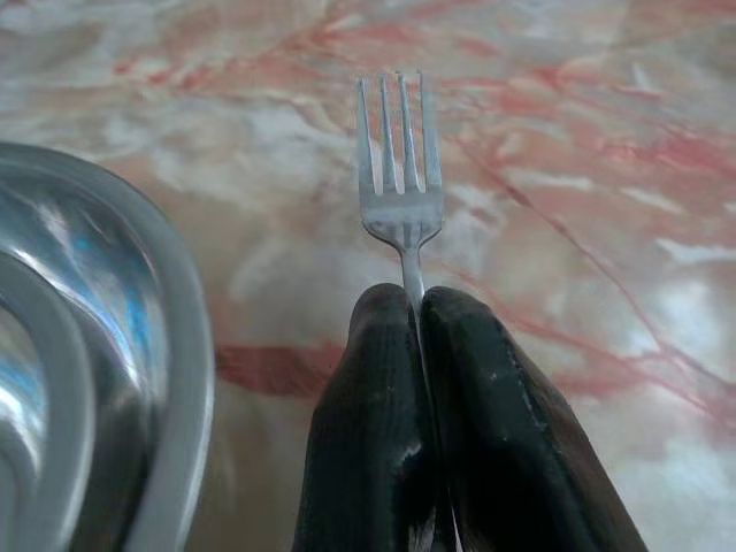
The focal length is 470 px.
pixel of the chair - not visible
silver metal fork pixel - x=401, y=212
